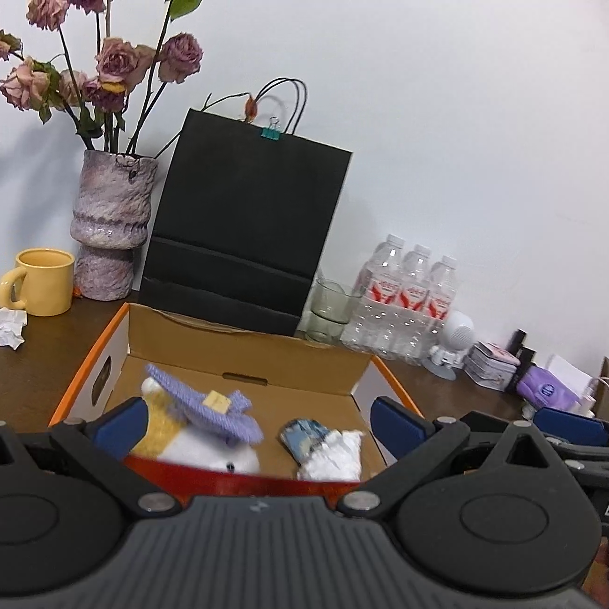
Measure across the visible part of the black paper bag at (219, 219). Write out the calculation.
Physical size ≈ 25.0 cm
Opposite edges: (159, 202), (322, 250)
Size in the image = √((322 - 159)² + (250 - 202)²) = 170 px
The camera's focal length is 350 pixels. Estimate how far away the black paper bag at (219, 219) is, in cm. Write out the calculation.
Distance from the camera = focal length · physical size / size in the image = 350 · 25.0 / 170 = 51.5 cm
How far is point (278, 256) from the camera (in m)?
0.511
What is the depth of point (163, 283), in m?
0.519
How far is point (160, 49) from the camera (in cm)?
33.5
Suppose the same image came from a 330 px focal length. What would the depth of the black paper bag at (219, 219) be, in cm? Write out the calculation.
Distance from the camera = focal length · physical size / size in the image = 330 · 25.0 / 170 = 48.5 cm
